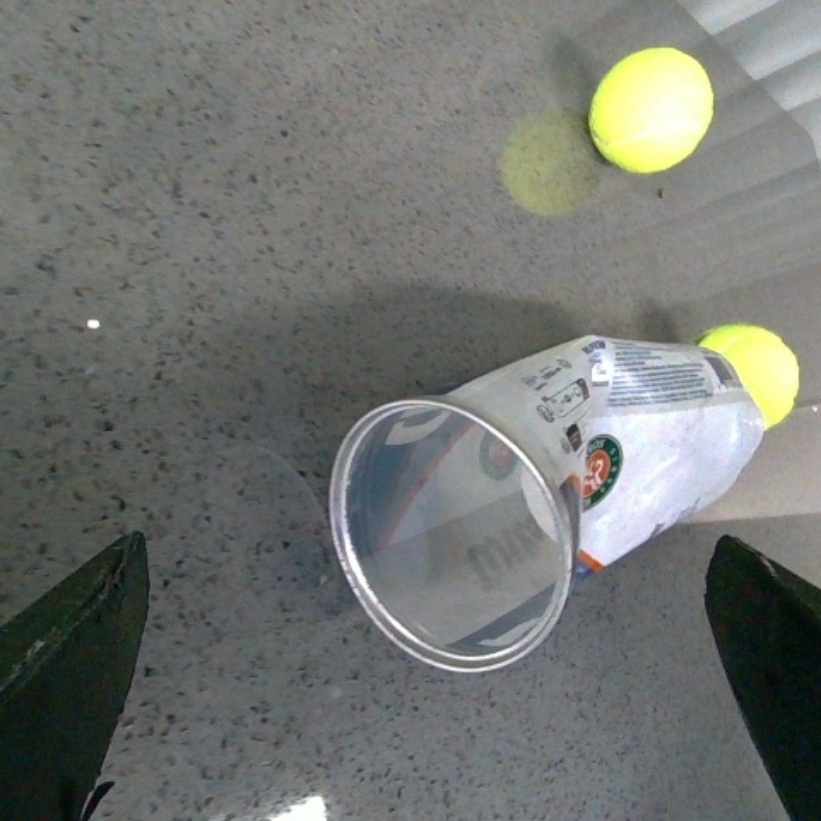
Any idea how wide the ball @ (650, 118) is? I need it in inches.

Around 2.6 inches, I'd say.

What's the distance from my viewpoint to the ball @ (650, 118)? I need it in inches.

Maybe 14.8 inches.

